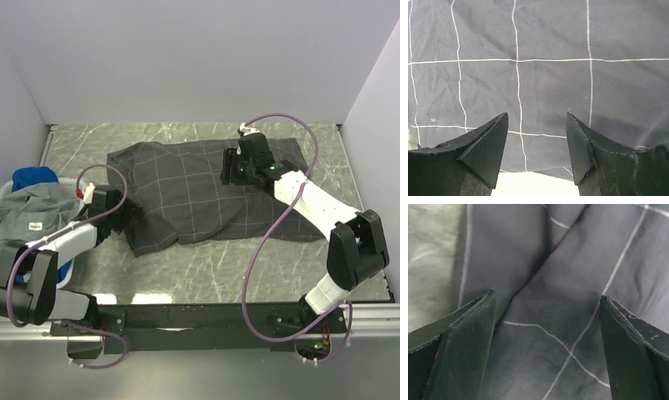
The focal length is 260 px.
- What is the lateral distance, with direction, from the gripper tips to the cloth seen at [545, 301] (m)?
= left by 0.001
